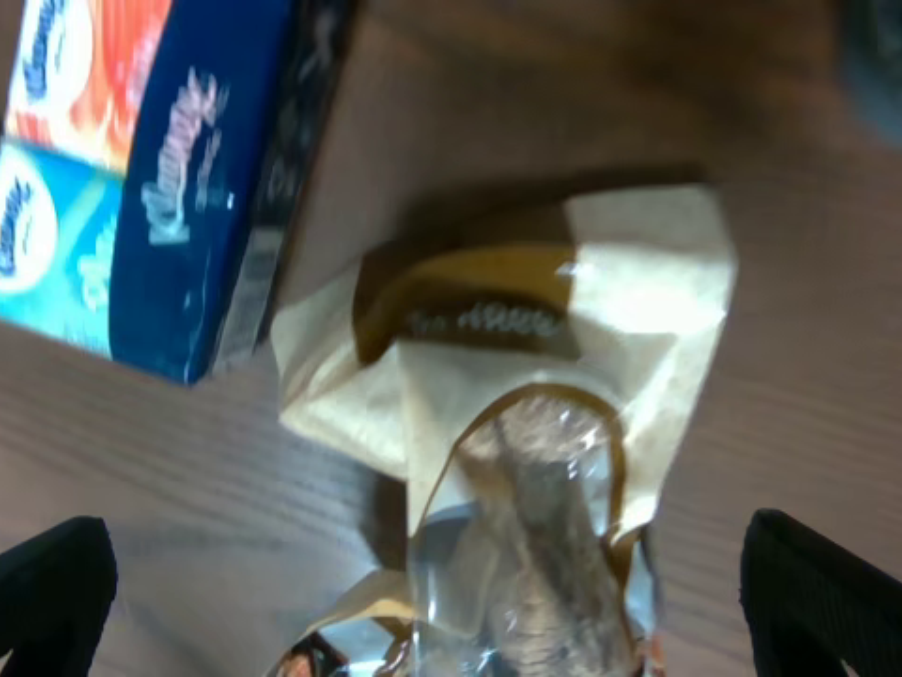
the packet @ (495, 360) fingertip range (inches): 3.2
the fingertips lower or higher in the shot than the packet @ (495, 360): lower
